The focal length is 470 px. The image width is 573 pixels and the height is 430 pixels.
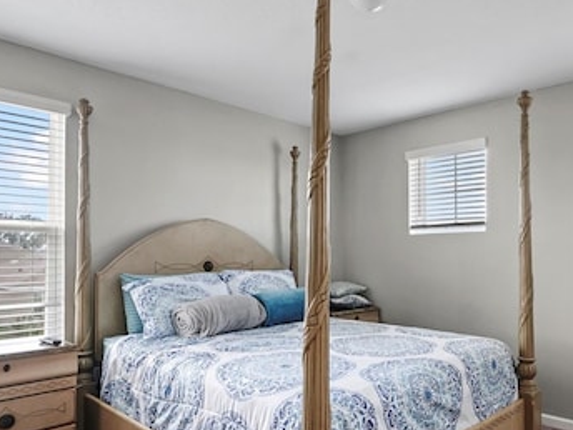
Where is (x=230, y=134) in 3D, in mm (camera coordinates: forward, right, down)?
(3962, -407, -627)

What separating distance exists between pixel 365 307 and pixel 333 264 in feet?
2.25

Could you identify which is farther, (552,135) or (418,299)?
(418,299)

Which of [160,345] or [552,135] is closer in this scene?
[160,345]

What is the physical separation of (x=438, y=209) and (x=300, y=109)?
4.62 ft

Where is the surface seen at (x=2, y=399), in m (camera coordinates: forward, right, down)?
(2.46, -1.33, 0.89)

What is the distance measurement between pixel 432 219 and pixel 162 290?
2.21 meters

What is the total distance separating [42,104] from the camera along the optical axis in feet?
10.2

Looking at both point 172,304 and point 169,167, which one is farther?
point 169,167

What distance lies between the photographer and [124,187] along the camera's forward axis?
340 centimetres

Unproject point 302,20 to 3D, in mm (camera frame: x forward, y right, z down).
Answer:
(2540, 104, -985)

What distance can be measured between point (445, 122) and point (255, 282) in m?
2.01

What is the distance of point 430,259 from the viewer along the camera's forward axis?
385 centimetres

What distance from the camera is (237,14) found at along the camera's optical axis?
2.53m

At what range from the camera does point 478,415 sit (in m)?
2.10

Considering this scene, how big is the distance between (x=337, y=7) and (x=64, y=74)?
5.92ft

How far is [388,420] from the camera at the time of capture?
170 centimetres

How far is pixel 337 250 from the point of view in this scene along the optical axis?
15.3 feet

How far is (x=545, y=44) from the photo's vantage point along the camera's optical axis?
102 inches

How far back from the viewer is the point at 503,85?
3.22 meters

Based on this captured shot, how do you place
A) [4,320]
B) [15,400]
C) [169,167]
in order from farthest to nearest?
[169,167], [4,320], [15,400]

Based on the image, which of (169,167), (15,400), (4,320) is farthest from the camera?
(169,167)

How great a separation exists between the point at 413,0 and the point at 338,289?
2.57 m
